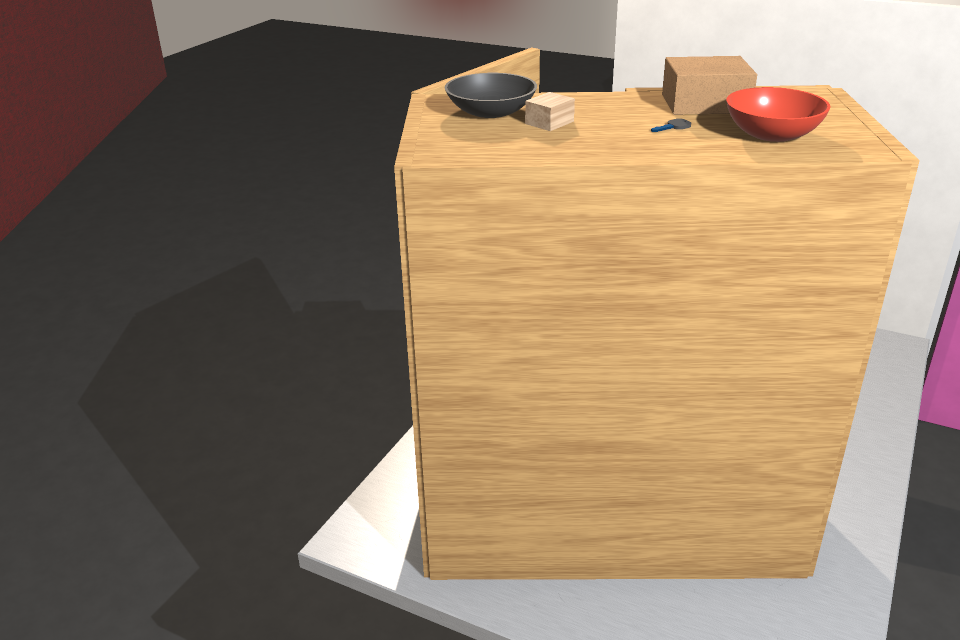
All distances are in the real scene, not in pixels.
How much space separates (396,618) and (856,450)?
1.202 metres

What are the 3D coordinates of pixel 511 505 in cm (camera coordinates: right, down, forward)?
(3.8, 22.5, 108.6)

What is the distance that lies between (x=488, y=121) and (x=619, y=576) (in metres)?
0.599

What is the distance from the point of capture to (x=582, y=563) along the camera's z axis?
1137mm

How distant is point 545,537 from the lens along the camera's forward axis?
111.3cm

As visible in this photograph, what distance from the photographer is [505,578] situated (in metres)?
1.153

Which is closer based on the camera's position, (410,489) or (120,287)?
(410,489)

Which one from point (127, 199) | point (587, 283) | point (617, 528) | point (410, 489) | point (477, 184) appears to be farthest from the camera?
point (127, 199)

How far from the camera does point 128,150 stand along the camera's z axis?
478.0 centimetres

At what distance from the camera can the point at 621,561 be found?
1134 millimetres

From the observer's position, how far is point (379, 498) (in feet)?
4.219

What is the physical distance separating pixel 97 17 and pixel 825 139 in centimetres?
488.8

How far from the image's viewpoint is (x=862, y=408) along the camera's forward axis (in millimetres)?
1444

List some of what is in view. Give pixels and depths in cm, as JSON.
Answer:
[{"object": "key", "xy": [674, 125], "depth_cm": 93.4}, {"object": "bowl", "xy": [776, 108], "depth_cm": 94.1}]

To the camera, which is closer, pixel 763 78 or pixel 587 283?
pixel 587 283

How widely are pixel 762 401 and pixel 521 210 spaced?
0.360 m

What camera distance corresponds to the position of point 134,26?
212.24 inches

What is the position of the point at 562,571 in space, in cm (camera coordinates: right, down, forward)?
(10.6, 32.2, 114.5)
